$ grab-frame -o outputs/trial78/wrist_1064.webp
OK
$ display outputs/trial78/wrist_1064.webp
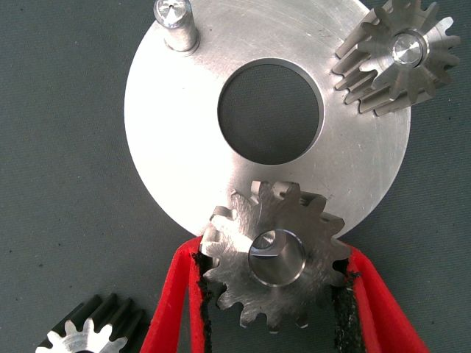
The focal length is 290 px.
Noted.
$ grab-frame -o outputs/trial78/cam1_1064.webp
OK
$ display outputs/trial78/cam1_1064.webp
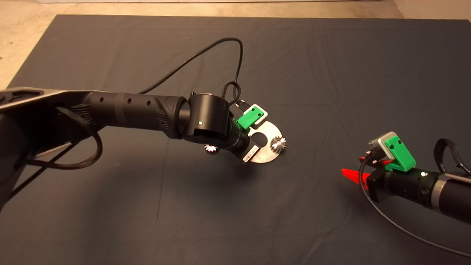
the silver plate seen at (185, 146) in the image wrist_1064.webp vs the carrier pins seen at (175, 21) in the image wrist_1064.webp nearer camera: carrier pins
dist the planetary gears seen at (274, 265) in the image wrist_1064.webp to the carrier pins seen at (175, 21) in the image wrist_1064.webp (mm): 92
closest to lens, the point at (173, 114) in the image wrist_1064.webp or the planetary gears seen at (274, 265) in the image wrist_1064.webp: planetary gears seen at (274, 265) in the image wrist_1064.webp
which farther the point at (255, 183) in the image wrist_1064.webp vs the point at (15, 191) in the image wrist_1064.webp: point at (15, 191) in the image wrist_1064.webp
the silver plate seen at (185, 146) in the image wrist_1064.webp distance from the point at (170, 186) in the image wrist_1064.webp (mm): 20
